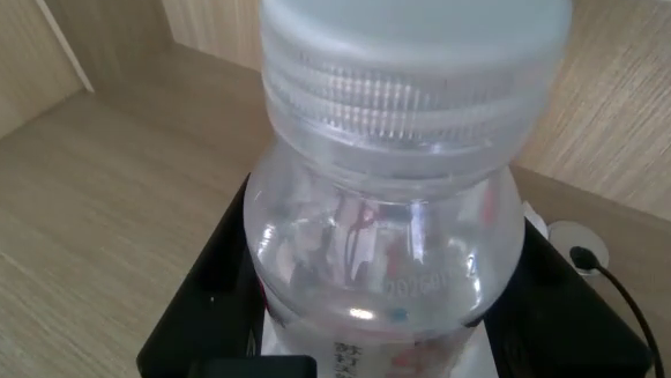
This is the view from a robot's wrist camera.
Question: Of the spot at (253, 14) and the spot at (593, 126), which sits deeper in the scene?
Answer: the spot at (253, 14)

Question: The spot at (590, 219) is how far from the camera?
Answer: about 0.373 m

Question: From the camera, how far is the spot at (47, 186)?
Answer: about 0.368 m

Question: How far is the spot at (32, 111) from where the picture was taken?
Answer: about 0.425 m

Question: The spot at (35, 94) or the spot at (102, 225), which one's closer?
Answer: the spot at (102, 225)

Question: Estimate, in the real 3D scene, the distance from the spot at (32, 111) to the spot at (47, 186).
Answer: about 0.121 m

